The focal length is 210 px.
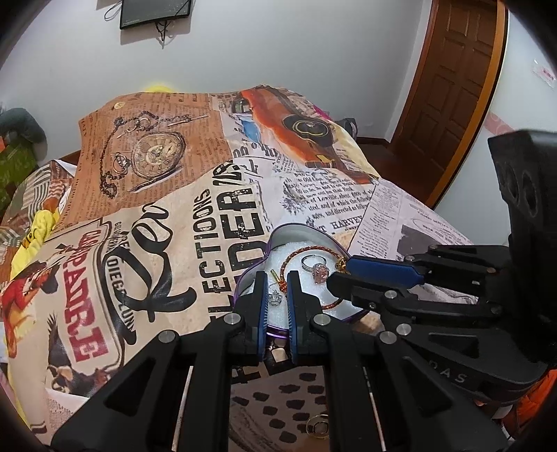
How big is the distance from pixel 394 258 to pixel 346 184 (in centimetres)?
12.6

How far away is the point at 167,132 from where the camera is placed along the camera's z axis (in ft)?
1.35

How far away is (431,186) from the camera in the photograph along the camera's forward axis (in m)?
1.53

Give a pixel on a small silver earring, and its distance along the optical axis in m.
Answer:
(274,298), 0.144 m

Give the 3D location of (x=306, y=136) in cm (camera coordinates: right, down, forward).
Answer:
(7.7, -24.8, 56.5)

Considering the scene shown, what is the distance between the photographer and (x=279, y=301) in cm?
14.3

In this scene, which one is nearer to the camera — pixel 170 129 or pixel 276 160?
pixel 276 160

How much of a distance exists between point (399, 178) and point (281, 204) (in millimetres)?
1728

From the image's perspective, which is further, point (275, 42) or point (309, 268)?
point (275, 42)

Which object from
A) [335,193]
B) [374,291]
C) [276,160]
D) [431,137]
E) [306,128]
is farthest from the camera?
[431,137]

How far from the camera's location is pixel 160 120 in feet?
1.36

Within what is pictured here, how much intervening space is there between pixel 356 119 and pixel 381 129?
398 mm

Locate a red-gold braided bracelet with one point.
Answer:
(313, 249)

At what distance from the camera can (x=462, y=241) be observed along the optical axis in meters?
0.23

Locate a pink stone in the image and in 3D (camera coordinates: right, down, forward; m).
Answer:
(320, 274), at (0.032, 0.040, 0.163)

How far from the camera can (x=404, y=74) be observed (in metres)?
1.38

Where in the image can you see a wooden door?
(449, 76)

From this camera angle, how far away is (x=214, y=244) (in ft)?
0.62

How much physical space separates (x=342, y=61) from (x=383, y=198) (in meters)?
1.50

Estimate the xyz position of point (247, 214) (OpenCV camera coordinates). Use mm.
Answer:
(-33, -10, 221)

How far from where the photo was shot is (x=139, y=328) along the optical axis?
128 millimetres

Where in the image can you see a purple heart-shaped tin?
[296, 231]
